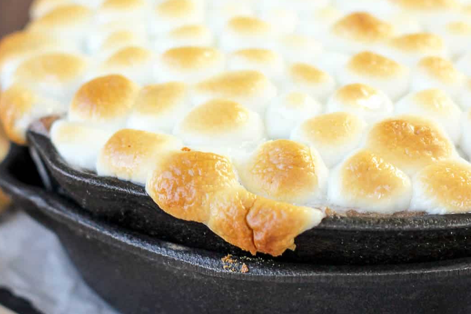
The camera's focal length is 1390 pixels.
Operator: Camera distance of the mini marshmallow seen at <409, 142> (millimeters)? Just the number.
Robot: 380
Operator: depth from camera for pixel <300, 301>
Use millimeters. Just the number.
Robot: 373
Operator: Find the distance between pixel <153, 297> and the camera. Use millimeters. Just the number.
Robot: 400
